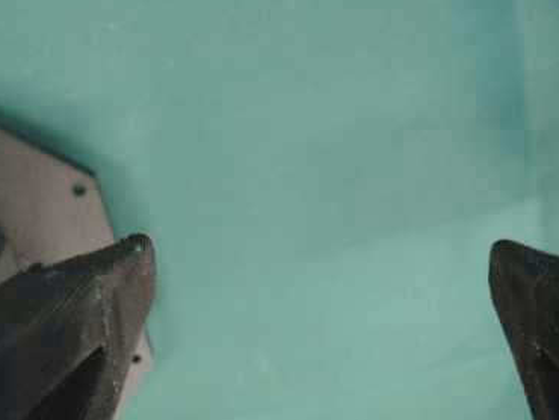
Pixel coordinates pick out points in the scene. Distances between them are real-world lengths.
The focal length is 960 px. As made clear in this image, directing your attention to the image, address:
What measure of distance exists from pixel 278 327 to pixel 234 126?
0.10 meters

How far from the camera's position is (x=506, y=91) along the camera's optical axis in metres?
0.41

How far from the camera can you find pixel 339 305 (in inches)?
17.08

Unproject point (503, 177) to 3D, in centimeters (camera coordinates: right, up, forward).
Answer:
(9.9, 1.4, 42.0)

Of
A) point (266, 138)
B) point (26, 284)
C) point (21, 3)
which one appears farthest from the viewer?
point (266, 138)

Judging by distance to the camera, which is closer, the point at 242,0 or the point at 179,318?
the point at 242,0

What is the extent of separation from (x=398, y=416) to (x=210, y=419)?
0.295ft

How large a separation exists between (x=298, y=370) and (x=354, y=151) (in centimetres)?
10.9

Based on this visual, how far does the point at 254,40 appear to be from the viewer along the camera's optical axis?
38.3 cm

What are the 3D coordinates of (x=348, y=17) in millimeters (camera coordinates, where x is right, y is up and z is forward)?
(27, 77, 384)

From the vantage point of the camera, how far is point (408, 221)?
1.383ft

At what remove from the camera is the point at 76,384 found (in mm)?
141

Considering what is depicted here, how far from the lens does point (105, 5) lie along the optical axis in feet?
1.22

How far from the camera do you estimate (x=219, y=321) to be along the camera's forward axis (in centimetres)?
43.0

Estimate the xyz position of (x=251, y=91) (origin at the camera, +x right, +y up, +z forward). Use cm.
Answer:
(-1.1, 4.8, 39.1)

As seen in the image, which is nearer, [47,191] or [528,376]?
[528,376]

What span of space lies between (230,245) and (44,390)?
29.6 centimetres

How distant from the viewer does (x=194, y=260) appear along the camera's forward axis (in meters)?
0.42

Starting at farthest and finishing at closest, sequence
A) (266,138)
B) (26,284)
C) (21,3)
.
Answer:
1. (266,138)
2. (21,3)
3. (26,284)

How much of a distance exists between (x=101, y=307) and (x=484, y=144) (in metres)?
0.30

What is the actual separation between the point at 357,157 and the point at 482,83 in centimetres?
6.1

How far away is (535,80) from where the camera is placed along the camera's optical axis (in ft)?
1.33

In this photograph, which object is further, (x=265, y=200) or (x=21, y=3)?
(x=265, y=200)
